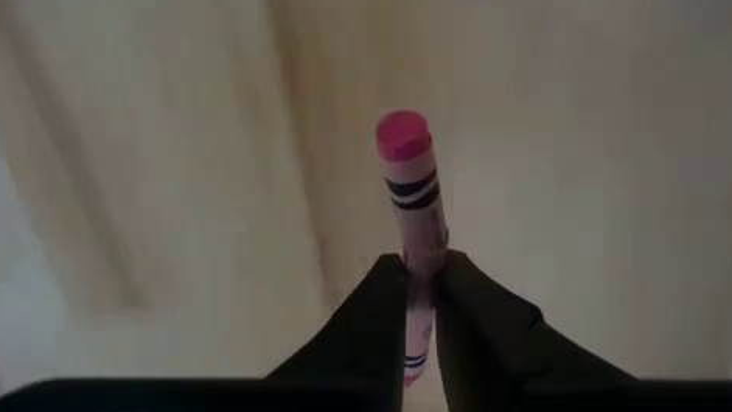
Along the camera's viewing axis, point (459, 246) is 6.5 in out.
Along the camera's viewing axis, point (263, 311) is 7.0 in out.
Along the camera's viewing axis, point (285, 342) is 7.2 in out.
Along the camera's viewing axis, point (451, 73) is 5.7 in out.
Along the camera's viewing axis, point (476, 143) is 5.9 in out.
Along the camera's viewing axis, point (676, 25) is 5.3 in out.
